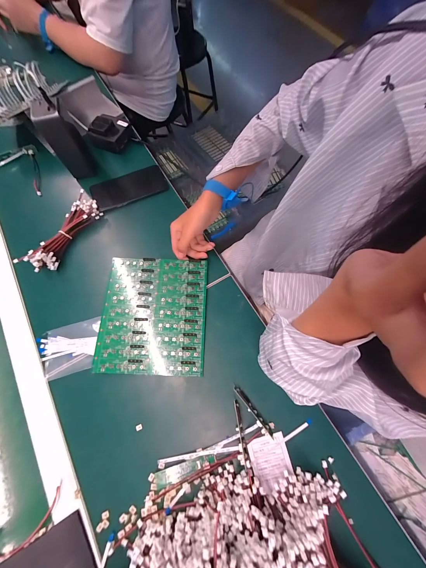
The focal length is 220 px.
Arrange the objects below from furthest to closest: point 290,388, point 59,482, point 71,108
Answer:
point 71,108 > point 59,482 > point 290,388

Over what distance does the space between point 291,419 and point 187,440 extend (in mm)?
158

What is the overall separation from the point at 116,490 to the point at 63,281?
1.107 feet

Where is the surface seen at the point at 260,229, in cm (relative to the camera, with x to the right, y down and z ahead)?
(11.7, -13.2, 54.6)

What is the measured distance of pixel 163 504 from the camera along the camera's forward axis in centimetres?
30.4

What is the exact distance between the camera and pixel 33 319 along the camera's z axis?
0.385m

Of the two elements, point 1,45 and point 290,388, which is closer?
point 290,388

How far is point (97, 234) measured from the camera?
1.441 ft

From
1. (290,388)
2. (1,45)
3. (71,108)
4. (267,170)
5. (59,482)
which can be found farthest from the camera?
(1,45)

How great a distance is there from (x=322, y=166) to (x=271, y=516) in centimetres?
42.9

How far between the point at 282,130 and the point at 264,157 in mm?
44

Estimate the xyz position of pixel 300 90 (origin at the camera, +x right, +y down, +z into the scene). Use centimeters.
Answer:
(11.8, -26.3, 30.5)

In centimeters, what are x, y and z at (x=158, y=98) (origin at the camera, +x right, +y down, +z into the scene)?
(-19.5, -66.8, 80.7)

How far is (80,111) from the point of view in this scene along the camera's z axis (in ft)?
1.677

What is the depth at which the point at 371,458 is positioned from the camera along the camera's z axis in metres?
0.551

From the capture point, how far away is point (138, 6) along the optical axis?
1.890 ft

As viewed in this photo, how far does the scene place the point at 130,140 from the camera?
0.499 meters

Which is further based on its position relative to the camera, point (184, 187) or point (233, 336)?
point (184, 187)

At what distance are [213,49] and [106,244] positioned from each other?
1980 millimetres

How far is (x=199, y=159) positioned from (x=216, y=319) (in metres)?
0.773

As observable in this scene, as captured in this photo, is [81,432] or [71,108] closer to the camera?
[81,432]

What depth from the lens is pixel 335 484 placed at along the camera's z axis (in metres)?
0.292

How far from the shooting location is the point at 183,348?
36.5 cm
